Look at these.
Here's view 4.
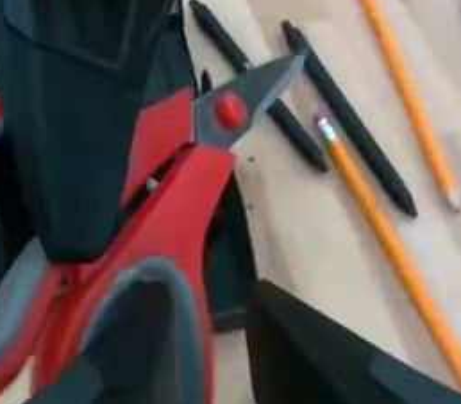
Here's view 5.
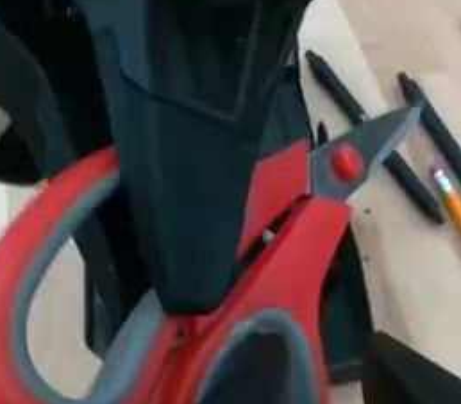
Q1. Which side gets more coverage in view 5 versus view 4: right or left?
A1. left

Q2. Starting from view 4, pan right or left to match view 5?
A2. left

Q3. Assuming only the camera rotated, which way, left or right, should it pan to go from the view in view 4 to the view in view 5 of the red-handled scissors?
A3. left

